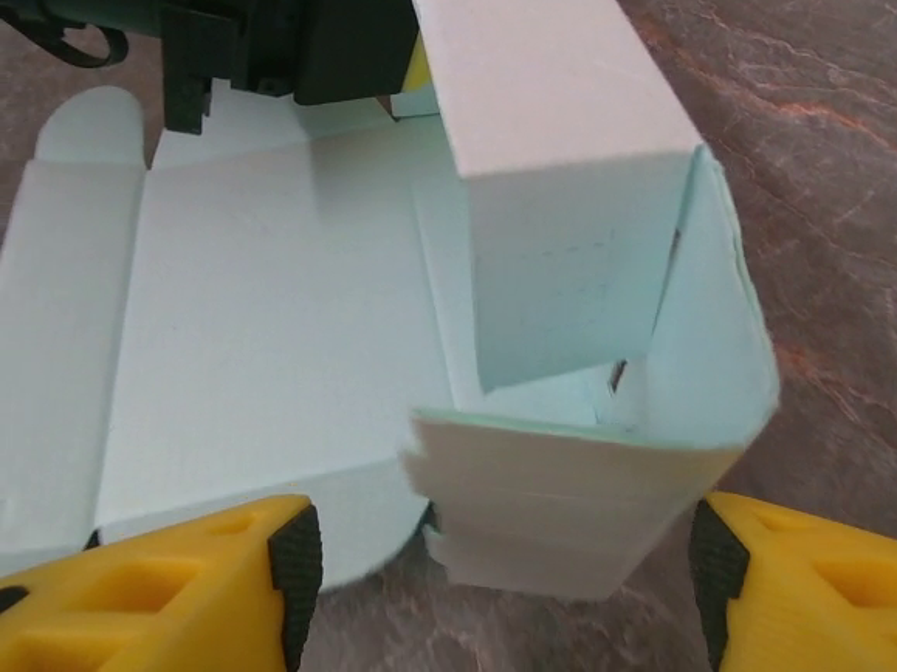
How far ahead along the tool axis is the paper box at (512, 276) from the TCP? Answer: Around 2.3 centimetres.
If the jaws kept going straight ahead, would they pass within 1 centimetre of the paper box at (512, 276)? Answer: No.
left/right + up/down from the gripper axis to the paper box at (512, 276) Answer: Right by 0.1 centimetres; up by 3.2 centimetres.
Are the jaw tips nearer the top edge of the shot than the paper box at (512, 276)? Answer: No.
